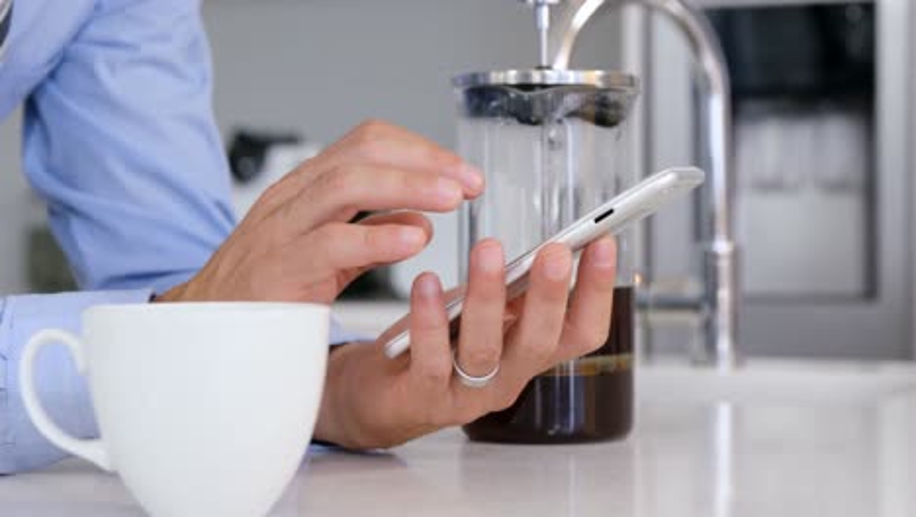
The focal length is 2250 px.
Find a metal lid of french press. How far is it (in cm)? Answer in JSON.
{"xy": [549, 96], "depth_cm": 108.1}
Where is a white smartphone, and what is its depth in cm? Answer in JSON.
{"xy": [582, 237], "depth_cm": 91.9}
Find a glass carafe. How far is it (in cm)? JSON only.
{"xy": [541, 198], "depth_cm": 109.3}
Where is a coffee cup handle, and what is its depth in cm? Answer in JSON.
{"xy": [40, 410], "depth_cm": 86.5}
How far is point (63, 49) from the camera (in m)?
1.350
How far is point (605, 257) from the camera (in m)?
0.935
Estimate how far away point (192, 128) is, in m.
1.341
